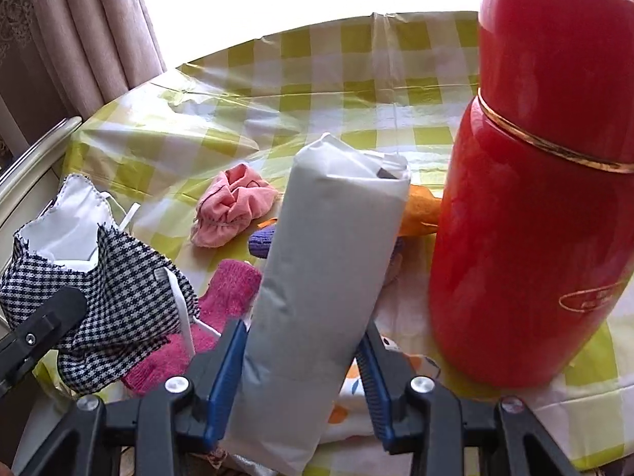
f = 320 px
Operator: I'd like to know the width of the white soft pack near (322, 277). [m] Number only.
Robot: 0.038
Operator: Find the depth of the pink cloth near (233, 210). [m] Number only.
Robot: 0.319
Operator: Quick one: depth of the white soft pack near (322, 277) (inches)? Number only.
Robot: 3.7
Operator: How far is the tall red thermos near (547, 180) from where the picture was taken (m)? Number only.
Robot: 0.085
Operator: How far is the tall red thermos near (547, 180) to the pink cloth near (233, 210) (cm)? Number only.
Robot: 28.2
